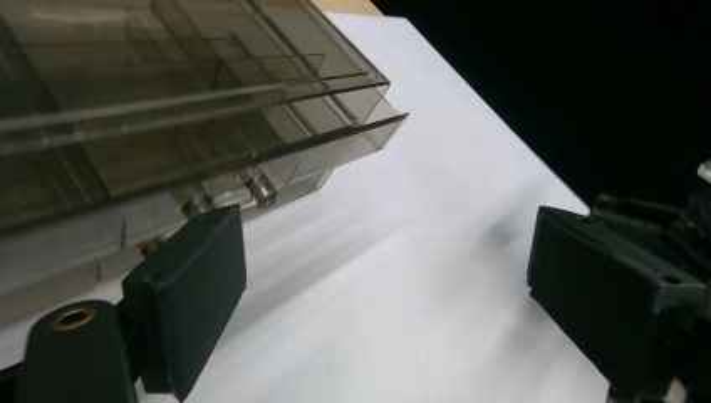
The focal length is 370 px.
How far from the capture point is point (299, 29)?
232 mm

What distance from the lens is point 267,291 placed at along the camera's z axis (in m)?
0.22

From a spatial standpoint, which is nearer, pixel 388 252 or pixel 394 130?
pixel 394 130

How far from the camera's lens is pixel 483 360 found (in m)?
0.27

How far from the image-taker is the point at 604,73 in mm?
742

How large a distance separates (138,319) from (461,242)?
0.30 metres

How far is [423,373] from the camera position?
0.24m

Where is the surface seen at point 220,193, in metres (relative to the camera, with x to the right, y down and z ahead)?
(-0.046, -0.003, 0.123)

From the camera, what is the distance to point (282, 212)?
0.26 meters

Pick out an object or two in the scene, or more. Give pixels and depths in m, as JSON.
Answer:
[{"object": "box", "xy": [168, 108], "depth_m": 0.127}]

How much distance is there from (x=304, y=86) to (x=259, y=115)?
0.03 meters

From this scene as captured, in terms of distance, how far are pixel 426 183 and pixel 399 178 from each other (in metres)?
0.03

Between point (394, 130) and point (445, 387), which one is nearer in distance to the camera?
point (394, 130)

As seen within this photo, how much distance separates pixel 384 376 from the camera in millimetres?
225

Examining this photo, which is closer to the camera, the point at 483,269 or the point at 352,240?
the point at 352,240

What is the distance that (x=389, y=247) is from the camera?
0.29m

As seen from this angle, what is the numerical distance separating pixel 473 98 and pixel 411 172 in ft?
0.80

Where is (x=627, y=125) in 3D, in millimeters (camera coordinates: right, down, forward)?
(551, -155, 730)
